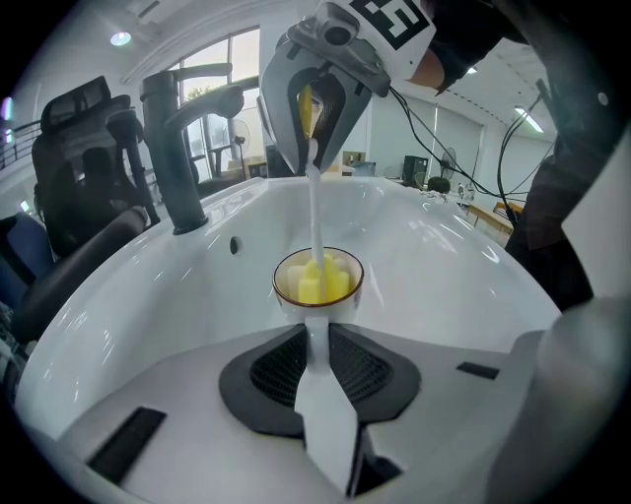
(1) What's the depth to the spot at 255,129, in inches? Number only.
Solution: 104.5
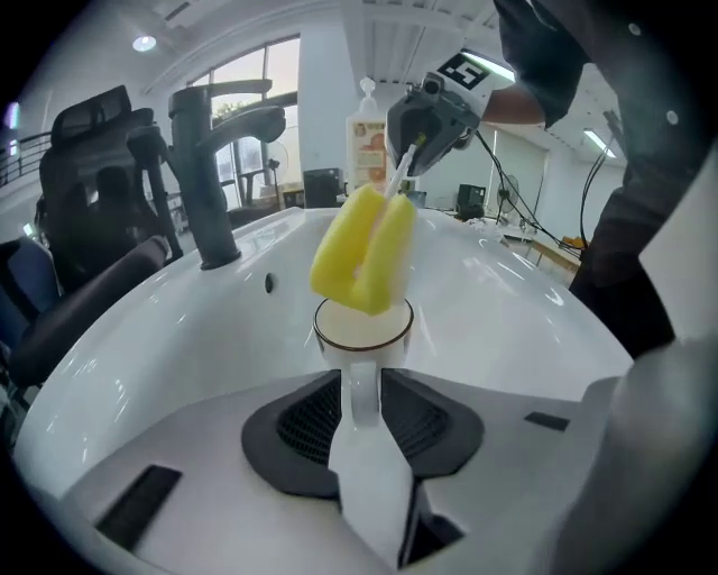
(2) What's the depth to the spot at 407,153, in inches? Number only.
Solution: 6.2
